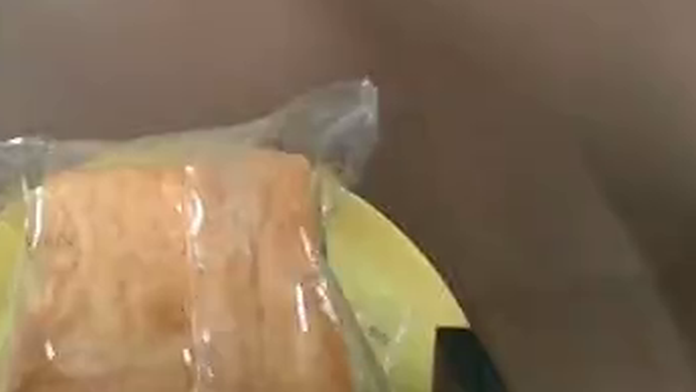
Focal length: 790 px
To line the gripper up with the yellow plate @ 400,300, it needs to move 2.2 in right.
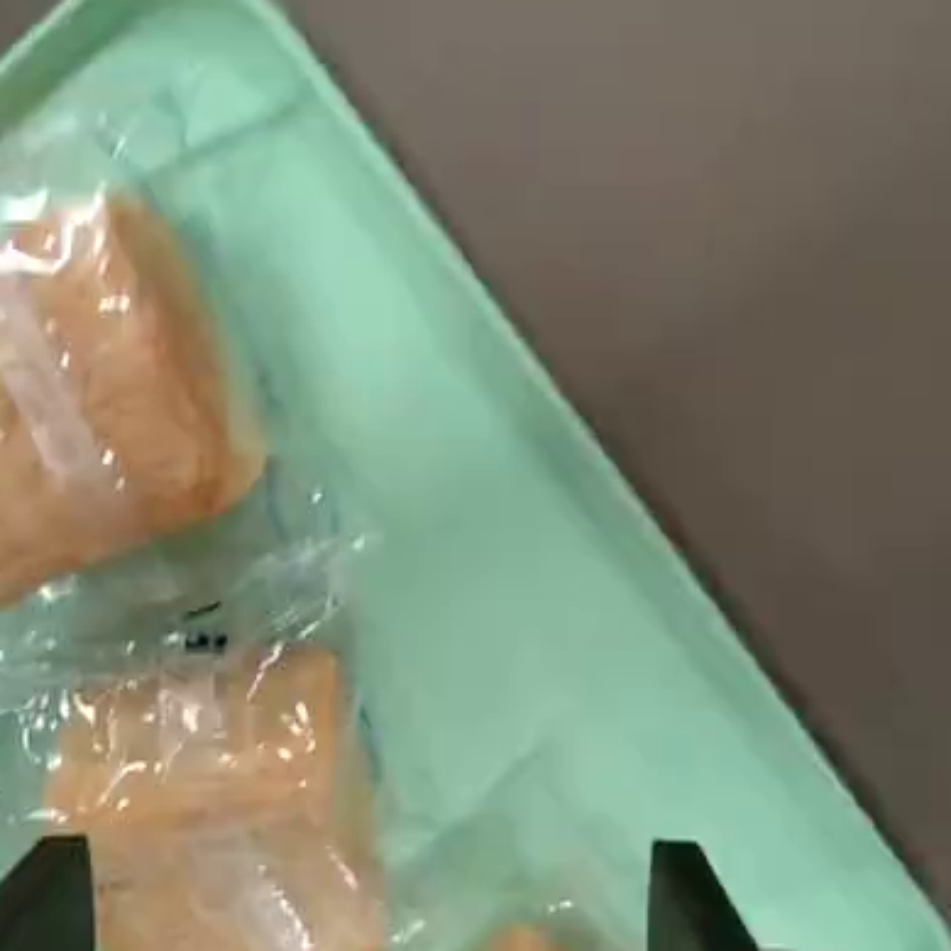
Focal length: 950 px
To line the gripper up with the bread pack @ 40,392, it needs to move 2.9 in left.
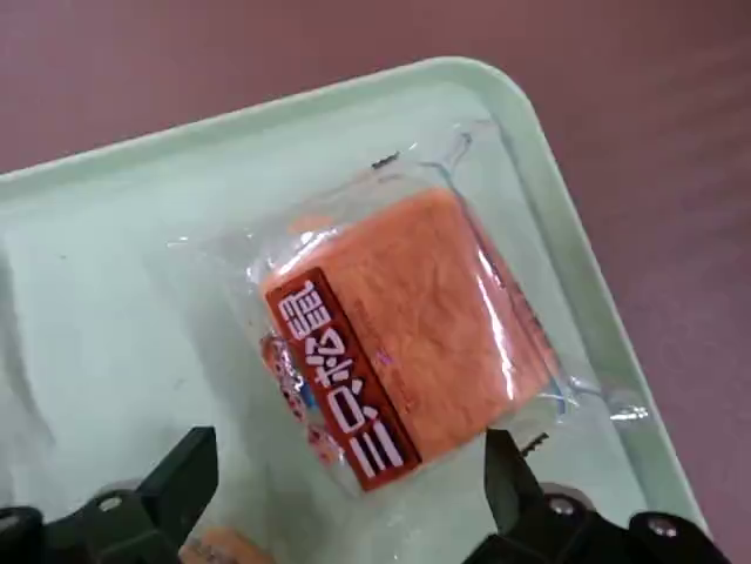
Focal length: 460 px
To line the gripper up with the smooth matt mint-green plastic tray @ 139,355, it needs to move 3.3 in left.
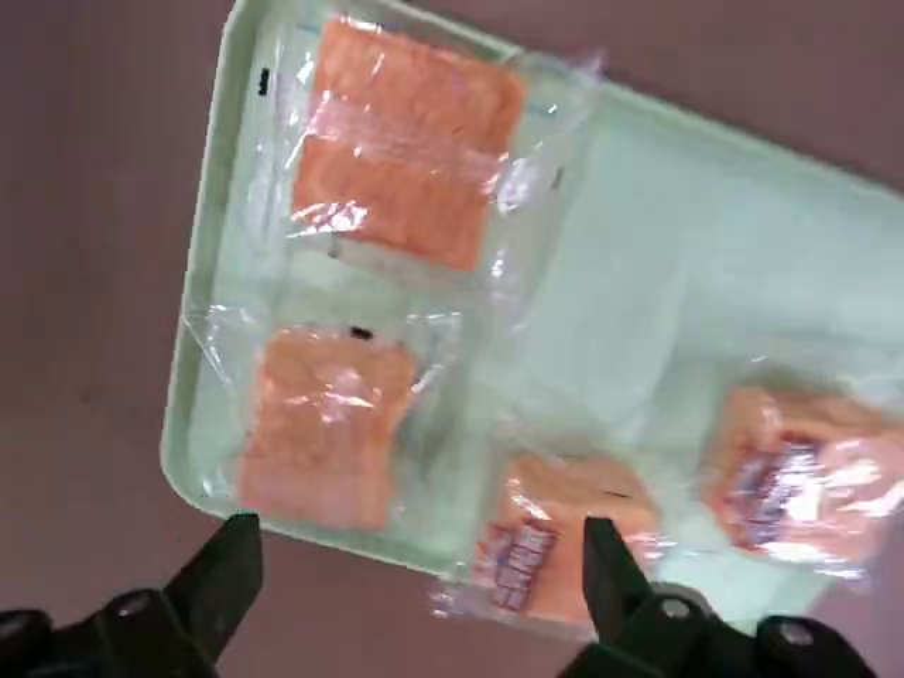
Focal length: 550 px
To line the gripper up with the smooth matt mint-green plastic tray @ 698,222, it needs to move 4.6 in right.
